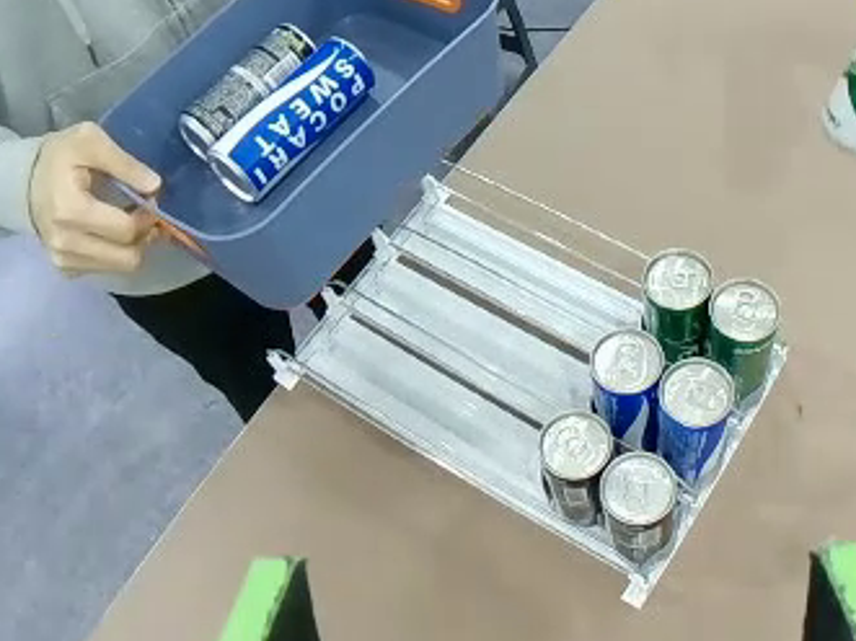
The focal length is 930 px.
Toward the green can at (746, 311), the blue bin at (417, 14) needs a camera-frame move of 0.251 m right, 0.244 m down and 0.097 m back.
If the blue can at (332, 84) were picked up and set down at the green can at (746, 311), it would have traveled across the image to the right.
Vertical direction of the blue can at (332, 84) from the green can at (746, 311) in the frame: up
